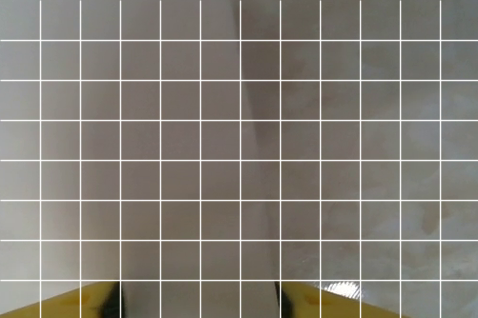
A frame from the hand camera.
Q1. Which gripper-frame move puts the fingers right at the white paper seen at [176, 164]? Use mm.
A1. left: 8, up: 6, forward: 63

